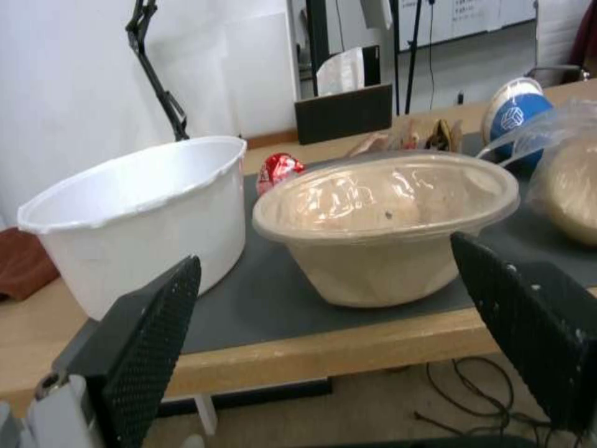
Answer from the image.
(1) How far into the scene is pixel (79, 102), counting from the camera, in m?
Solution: about 0.807 m
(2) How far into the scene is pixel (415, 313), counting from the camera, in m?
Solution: about 0.235 m
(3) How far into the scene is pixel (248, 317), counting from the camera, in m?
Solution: about 0.266 m
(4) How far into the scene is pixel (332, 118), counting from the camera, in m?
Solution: about 0.714 m
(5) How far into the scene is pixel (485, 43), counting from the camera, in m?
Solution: about 2.671 m
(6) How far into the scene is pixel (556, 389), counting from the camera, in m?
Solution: about 0.072 m
